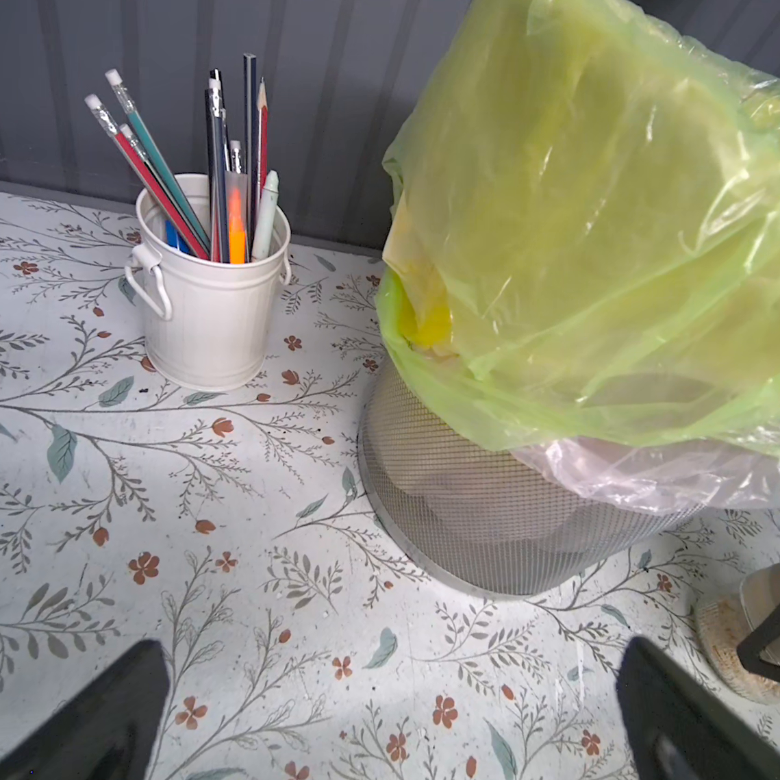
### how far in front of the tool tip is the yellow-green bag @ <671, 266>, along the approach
The yellow-green bag is 6.3 centimeters ahead.

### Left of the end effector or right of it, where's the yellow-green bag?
It's right for the yellow-green bag.

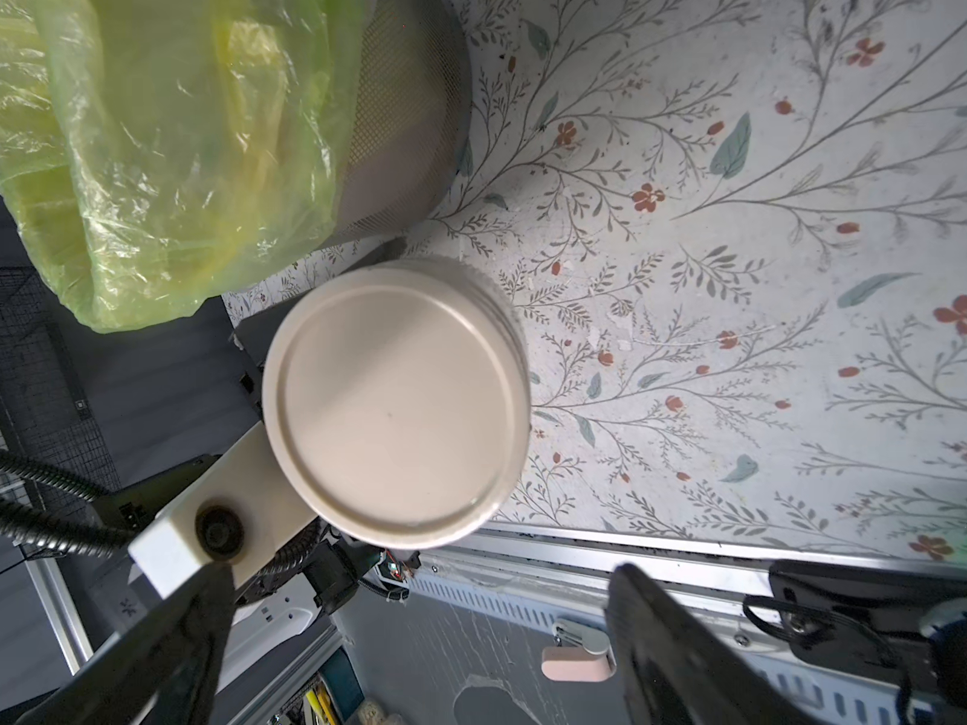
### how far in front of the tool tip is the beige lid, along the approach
The beige lid is 3.5 centimeters ahead.

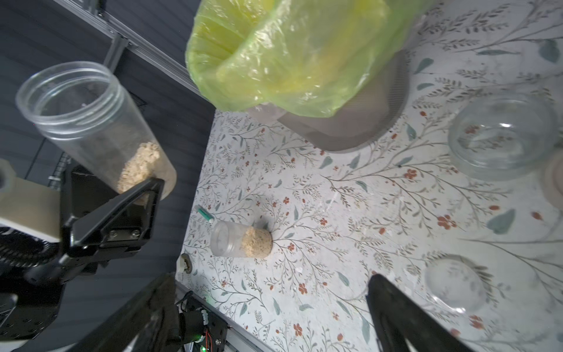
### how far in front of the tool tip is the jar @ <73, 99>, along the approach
The jar @ <73, 99> is 7.3 centimeters ahead.

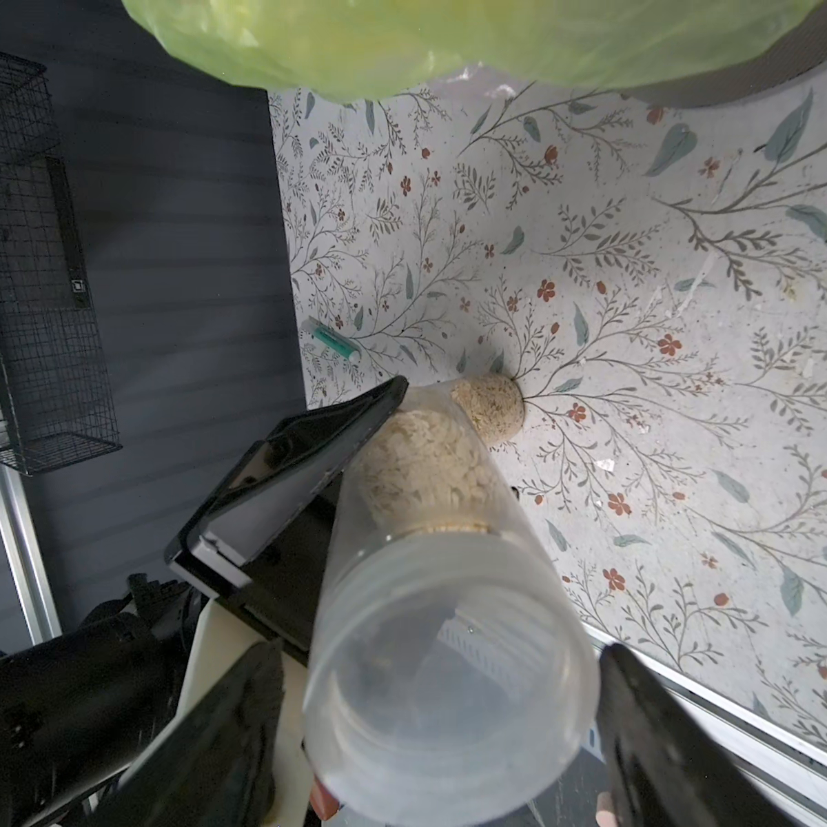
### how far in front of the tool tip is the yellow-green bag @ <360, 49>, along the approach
The yellow-green bag is 4.9 centimeters ahead.

